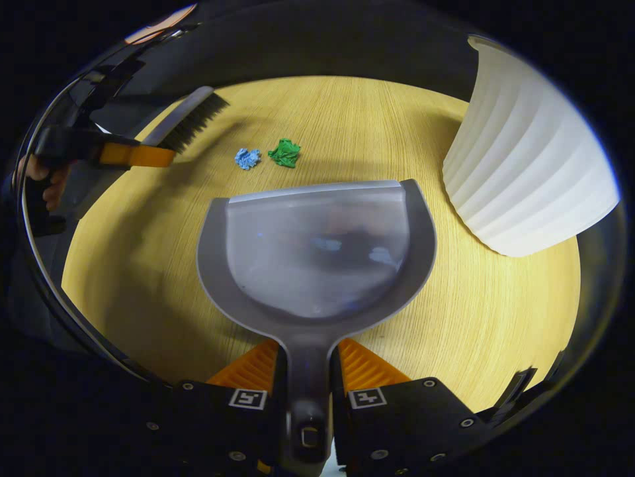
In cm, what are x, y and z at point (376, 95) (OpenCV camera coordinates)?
(12.6, -32.6, 32.3)

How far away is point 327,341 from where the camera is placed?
11.7 cm

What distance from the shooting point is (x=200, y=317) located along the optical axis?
0.562ft

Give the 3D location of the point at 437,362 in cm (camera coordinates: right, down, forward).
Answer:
(12.0, 13.2, 14.8)

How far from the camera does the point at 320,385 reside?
0.092m

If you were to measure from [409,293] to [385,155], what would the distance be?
0.202 metres

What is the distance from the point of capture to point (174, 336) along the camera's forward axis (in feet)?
0.529

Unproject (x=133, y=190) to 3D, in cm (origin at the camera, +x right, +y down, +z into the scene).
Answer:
(-30.3, -9.5, 24.5)

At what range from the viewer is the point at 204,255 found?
15.2 centimetres

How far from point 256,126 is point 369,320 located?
0.327 meters

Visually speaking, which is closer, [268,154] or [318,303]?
[318,303]

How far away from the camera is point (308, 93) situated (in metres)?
0.324

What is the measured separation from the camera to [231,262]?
17.4 centimetres

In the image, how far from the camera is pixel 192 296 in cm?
18.0

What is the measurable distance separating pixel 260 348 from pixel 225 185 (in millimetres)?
205

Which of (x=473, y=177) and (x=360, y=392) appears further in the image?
(x=473, y=177)

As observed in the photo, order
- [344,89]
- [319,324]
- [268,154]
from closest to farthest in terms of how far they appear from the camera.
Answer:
[319,324] < [268,154] < [344,89]

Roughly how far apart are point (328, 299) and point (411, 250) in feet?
0.265

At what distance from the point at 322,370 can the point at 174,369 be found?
0.175 meters

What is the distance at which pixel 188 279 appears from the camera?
0.187 metres

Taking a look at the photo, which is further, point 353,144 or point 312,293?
point 353,144

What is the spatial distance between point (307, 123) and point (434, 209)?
0.730 ft

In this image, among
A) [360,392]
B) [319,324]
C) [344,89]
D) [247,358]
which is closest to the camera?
[360,392]
